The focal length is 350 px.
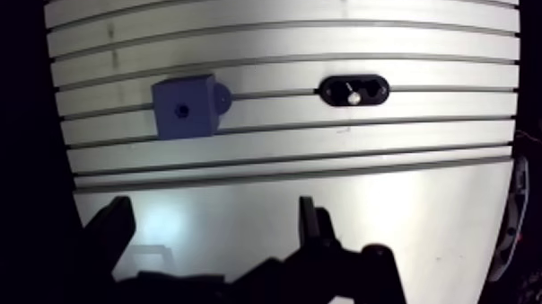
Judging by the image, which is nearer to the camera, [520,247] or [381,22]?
[381,22]

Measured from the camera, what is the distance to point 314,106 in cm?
50.3

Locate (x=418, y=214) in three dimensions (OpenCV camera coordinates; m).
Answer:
(0.256, 0.107, 0.550)

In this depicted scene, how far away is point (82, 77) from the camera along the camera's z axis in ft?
1.569

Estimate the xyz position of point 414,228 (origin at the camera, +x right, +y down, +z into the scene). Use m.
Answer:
(0.252, 0.132, 0.558)

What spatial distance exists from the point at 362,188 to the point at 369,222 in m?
0.065

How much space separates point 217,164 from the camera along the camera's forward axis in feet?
1.743

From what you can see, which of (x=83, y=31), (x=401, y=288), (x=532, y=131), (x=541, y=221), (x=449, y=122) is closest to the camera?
(x=401, y=288)

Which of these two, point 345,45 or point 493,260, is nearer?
point 345,45

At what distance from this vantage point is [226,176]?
53.6cm

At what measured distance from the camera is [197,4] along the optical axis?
45.2 centimetres

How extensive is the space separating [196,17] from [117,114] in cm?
19.3

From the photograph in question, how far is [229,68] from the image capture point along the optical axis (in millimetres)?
483

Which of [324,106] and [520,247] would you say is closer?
[324,106]

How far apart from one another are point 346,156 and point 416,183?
0.131 m

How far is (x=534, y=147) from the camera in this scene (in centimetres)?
157.1

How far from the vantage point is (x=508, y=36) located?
46.7 centimetres

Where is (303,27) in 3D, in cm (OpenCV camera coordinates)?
(4.6, -17.7, 46.7)

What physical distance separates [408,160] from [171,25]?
42.3cm

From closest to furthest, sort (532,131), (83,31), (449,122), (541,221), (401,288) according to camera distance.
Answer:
(401,288), (83,31), (449,122), (532,131), (541,221)

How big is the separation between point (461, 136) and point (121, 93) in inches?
21.91

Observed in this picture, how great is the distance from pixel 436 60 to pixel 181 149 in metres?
0.422

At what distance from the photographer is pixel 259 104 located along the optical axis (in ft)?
1.643
